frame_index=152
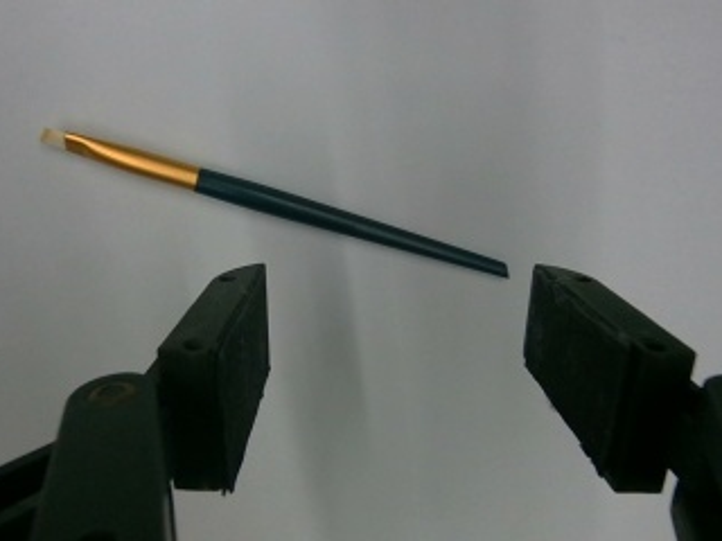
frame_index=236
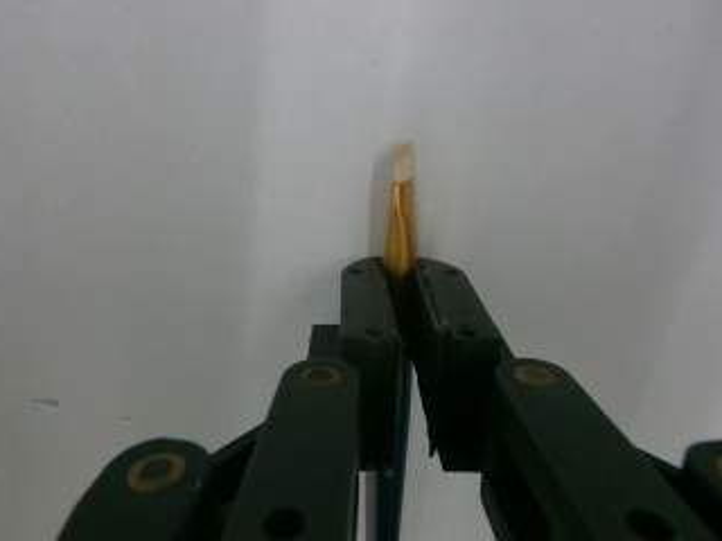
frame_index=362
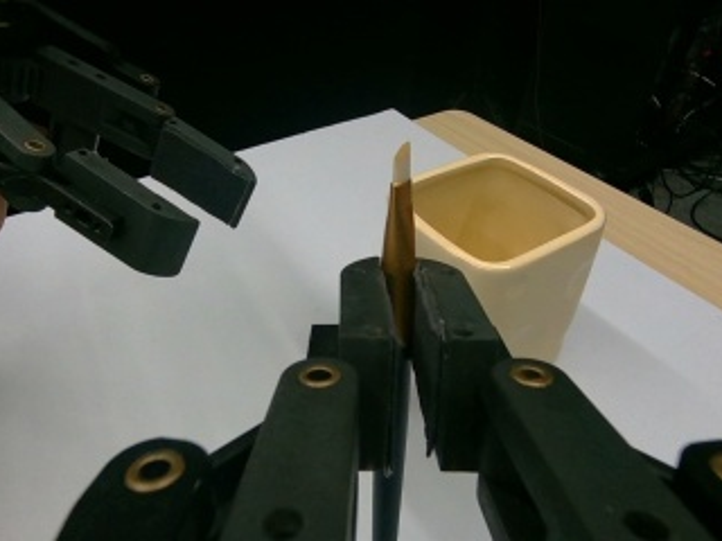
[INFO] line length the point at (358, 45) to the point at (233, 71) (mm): 324
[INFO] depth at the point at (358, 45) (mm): 1169
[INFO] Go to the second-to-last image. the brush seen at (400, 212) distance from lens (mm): 97
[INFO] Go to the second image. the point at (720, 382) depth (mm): 115
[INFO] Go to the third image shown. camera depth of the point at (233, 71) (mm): 1015
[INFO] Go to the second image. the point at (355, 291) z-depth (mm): 80
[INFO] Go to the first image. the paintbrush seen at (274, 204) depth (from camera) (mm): 147
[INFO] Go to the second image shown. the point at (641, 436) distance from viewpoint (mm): 119
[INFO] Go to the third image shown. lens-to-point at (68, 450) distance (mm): 264
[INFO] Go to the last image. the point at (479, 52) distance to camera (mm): 1396
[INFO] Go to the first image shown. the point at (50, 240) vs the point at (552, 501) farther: point at (552, 501)
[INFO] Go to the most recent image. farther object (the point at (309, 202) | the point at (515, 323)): point at (309, 202)
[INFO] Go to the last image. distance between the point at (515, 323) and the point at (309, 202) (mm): 260
